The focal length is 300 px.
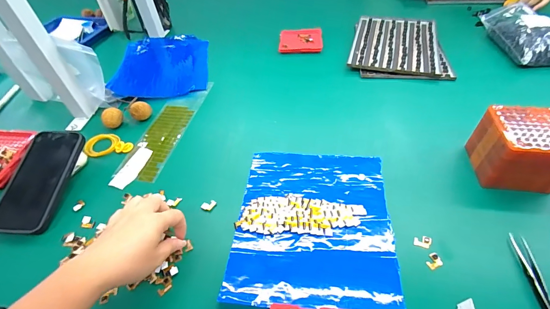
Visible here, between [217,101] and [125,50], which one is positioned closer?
[217,101]

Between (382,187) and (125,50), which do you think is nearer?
(382,187)

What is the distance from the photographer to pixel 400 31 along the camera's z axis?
70.4cm

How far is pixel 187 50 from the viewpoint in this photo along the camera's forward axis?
73.2 centimetres

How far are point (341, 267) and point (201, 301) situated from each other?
161 millimetres

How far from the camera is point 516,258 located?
13.15 inches

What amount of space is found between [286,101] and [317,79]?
91mm

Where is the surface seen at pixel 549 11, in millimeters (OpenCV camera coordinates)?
(731, -381, 788)

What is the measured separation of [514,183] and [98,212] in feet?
1.822

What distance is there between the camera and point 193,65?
2.203ft

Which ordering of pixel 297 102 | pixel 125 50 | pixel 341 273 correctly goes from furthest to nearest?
pixel 125 50, pixel 297 102, pixel 341 273

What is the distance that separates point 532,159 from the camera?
13.73 inches

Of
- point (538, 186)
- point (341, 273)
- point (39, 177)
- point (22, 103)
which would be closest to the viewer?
point (341, 273)

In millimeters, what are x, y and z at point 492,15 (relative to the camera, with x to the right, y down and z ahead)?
(495, -317, 676)

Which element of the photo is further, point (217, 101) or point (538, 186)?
point (217, 101)

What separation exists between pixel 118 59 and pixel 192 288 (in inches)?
23.44

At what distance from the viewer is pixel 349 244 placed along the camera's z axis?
36.1cm

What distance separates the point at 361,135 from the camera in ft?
1.599

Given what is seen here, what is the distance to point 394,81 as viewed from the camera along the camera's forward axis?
577mm

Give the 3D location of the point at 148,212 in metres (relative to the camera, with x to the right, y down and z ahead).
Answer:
(-0.140, 0.065, 0.329)

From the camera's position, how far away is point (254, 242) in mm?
370

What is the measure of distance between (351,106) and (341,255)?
288 millimetres

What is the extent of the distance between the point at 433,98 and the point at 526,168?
8.38 inches
